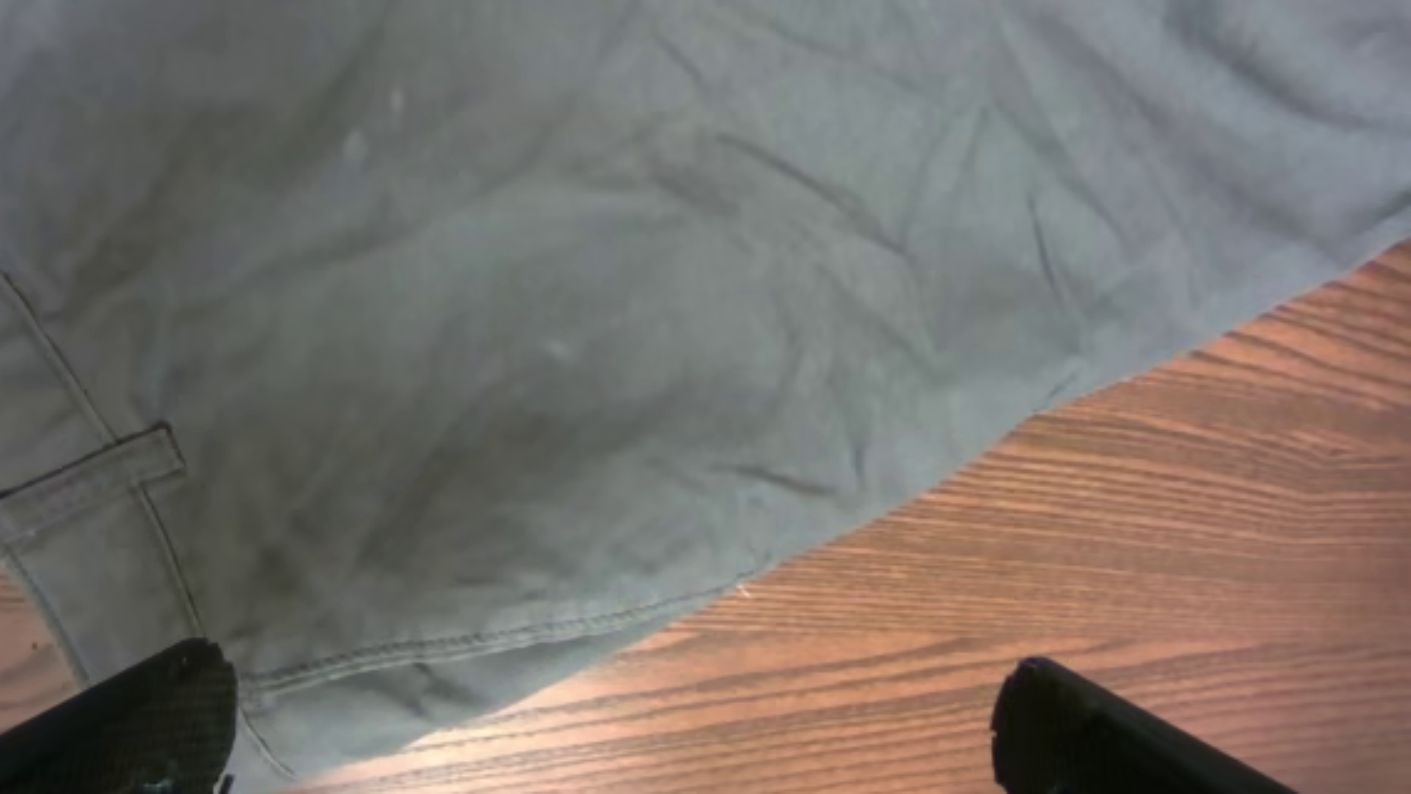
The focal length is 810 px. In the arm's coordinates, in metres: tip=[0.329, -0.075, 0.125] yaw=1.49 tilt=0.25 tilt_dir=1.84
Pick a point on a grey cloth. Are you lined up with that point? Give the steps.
Grey cloth: pixel (427, 291)
Going straight down, the gripper lands at: (503, 348)
Offset right in the image ≈ -0.019 m
Offset up in the image ≈ 0.016 m
Image right, in the arm's axes = (cos(yaw), sin(yaw)) = (cos(1.49), sin(1.49)) = (0.081, 0.997)
Image up, in the arm's axes = (-sin(yaw), cos(yaw)) = (-0.997, 0.081)
Move = offset right × image right + offset up × image up = -0.019 × (0.081, 0.997) + 0.016 × (-0.997, 0.081) = (-0.017, -0.018) m
Goal = tip + move = (0.329, -0.075) + (-0.017, -0.018) = (0.312, -0.093) m
Length of the move = √((-0.017)² + (-0.018)²) = 0.025 m
Lined up (within 0.02 m)? 0.025 ≥ 0.02, so no
